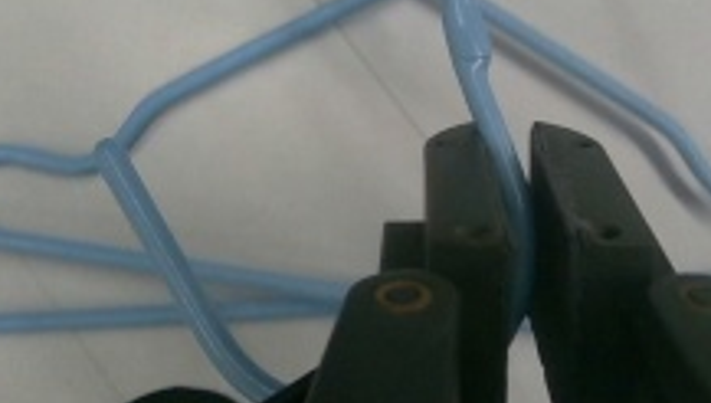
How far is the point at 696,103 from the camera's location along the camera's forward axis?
168 mm

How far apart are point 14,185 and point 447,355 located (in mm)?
147

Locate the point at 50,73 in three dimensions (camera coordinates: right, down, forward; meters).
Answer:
(-0.073, -0.031, 0.180)

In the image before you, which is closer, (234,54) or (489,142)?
(489,142)

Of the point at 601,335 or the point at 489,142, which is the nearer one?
the point at 601,335

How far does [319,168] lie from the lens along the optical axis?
0.570ft

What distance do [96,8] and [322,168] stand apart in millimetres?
69

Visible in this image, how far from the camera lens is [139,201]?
0.176 metres

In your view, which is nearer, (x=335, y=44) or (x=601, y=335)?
(x=601, y=335)

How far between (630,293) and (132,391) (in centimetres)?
13.2

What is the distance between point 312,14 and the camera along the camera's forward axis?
0.572ft

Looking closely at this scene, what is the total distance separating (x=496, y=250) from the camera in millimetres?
73

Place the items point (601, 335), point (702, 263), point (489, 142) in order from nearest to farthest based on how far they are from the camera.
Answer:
1. point (601, 335)
2. point (489, 142)
3. point (702, 263)

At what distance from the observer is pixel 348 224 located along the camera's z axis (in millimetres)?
173

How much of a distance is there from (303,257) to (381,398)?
11.5 centimetres

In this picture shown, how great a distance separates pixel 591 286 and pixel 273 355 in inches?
4.36

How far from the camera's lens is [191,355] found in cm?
17.3

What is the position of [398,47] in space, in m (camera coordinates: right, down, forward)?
(0.011, -0.038, 0.174)

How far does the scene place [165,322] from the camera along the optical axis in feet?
0.568

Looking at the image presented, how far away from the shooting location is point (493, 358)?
74mm

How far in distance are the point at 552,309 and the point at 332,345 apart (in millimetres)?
30

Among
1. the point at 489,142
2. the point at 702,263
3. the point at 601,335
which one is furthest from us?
the point at 702,263

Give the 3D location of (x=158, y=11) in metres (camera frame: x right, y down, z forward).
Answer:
(-0.048, -0.047, 0.179)
